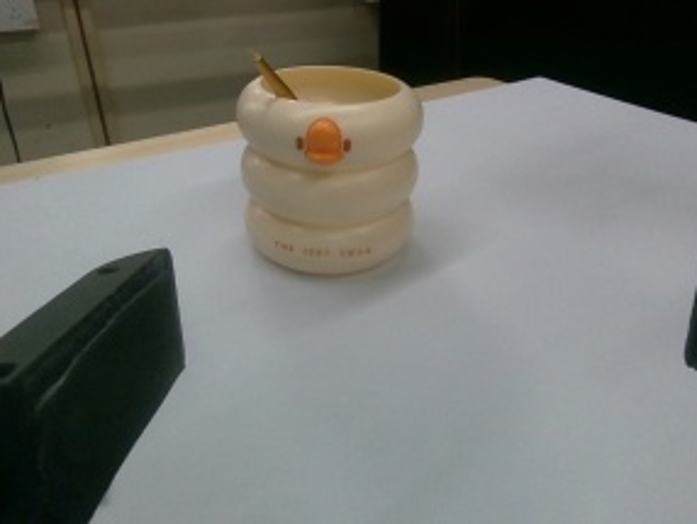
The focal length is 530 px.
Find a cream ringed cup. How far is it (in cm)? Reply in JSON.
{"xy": [330, 169], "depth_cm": 26.4}
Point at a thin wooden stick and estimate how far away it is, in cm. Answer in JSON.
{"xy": [274, 76], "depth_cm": 25.7}
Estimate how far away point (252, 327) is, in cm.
26.4
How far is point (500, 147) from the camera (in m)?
0.49
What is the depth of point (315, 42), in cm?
172.7
